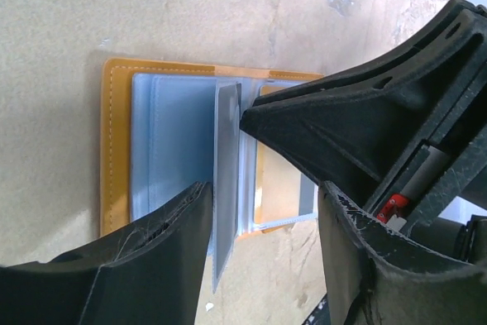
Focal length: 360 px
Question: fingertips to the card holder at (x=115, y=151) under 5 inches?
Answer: Yes

